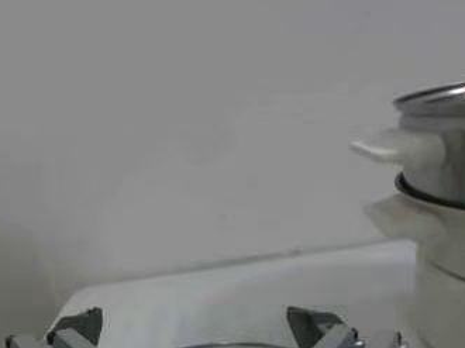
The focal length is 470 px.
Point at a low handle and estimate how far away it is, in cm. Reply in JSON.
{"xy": [413, 150], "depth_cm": 33.1}
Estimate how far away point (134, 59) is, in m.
0.67
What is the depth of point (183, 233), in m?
0.72
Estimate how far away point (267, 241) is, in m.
0.71
